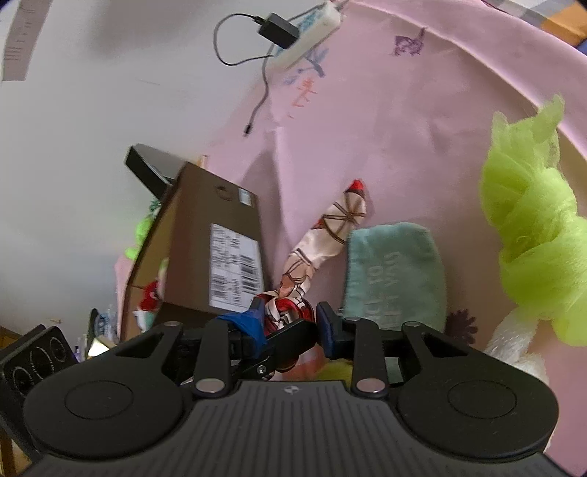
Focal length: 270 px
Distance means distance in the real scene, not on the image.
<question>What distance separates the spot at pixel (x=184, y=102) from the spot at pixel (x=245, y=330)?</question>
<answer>Approx. 64.4cm</answer>
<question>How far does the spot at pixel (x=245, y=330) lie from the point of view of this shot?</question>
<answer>Approx. 10.2cm</answer>
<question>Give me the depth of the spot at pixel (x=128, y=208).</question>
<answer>Approx. 77.7cm</answer>
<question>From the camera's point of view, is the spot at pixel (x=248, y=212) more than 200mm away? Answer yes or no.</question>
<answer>Yes</answer>
